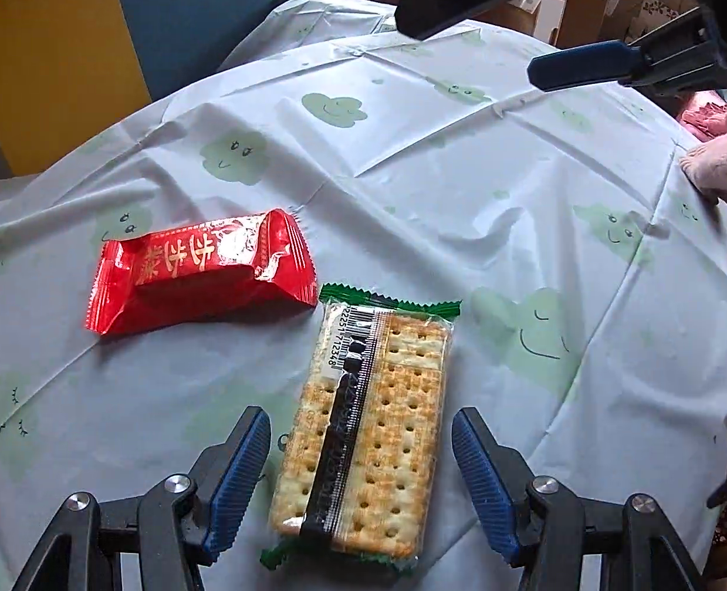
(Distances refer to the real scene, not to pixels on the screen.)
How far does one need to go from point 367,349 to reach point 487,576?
9.4 centimetres

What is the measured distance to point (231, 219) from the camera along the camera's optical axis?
0.167 metres

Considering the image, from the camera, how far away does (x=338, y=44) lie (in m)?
0.353

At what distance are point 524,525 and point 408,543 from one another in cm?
3.9

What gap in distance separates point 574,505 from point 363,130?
0.249 m

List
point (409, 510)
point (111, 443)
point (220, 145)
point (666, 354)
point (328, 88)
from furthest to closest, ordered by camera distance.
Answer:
point (328, 88)
point (220, 145)
point (666, 354)
point (111, 443)
point (409, 510)

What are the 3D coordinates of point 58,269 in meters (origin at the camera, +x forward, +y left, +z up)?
(0.166, 0.191, 0.020)

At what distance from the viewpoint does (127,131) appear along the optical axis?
0.829ft

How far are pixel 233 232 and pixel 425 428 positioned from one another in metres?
0.121

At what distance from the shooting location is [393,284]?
16.4cm

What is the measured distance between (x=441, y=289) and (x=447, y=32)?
0.466m

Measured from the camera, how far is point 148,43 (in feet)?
1.785

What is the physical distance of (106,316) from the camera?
0.140m

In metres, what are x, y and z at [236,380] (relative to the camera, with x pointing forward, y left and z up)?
(0.136, 0.051, -0.034)

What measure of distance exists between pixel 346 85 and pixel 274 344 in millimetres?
254

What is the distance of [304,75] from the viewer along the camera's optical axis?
0.976ft

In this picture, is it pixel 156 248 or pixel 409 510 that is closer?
pixel 409 510

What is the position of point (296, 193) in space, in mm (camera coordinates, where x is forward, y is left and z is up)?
(198, 38, 58)

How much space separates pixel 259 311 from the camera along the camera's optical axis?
15.4 cm

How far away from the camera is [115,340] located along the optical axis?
0.142 meters

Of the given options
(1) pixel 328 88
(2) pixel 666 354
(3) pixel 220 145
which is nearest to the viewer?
(2) pixel 666 354

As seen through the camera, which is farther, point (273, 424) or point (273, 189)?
point (273, 189)
